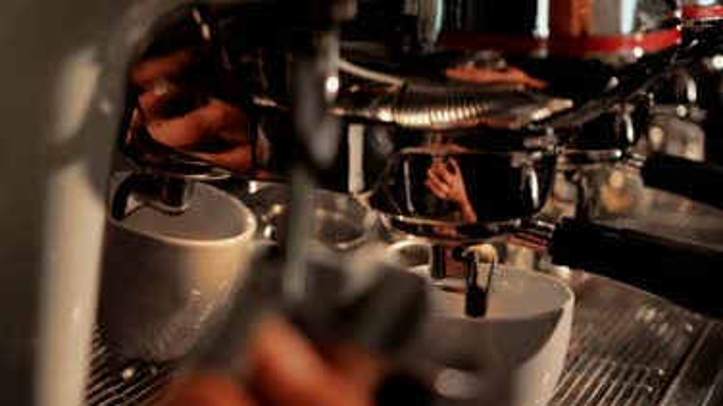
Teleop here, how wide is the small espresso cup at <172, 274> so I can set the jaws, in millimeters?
84 mm
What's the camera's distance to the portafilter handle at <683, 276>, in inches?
Close to 31.4 in.
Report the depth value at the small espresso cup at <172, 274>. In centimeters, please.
Looks like 80.1 cm.
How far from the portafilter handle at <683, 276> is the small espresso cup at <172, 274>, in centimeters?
Looks like 21.7 cm.
